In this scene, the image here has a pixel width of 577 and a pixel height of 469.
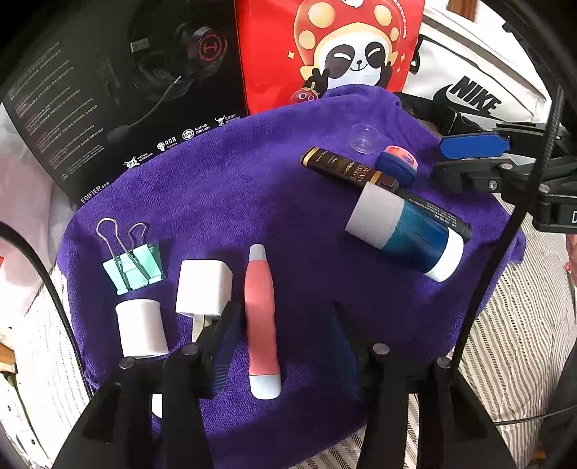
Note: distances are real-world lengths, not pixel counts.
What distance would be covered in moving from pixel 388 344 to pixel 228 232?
0.417 feet

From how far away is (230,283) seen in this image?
121 mm

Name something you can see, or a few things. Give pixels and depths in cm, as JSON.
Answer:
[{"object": "white spool", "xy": [142, 328], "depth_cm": 9.7}, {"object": "white charger plug", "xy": [203, 286], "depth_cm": 10.5}, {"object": "purple towel", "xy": [224, 188], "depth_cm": 16.3}, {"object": "green binder clip", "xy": [132, 267], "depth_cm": 12.0}, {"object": "pink pen-shaped tube", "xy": [260, 318], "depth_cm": 11.2}]

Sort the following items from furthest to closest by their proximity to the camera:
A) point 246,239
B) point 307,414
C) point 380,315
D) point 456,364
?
point 246,239 → point 380,315 → point 307,414 → point 456,364

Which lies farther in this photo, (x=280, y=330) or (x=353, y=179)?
(x=353, y=179)

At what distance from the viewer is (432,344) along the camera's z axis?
11.2cm

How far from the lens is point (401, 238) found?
0.114 meters

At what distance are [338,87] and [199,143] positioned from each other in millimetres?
151

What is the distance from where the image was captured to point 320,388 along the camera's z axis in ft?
0.347

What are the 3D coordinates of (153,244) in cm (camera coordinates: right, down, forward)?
(-8.7, -0.4, 12.8)

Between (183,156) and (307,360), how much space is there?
6.51 inches

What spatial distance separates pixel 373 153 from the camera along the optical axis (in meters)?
0.183

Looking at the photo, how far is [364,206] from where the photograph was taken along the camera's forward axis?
117mm

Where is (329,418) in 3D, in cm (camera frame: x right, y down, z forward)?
(2.5, 9.5, 9.7)

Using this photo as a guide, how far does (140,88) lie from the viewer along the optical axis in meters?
0.113

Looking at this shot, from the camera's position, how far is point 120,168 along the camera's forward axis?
160mm

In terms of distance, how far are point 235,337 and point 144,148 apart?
0.186 meters

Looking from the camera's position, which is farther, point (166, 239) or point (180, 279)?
point (166, 239)
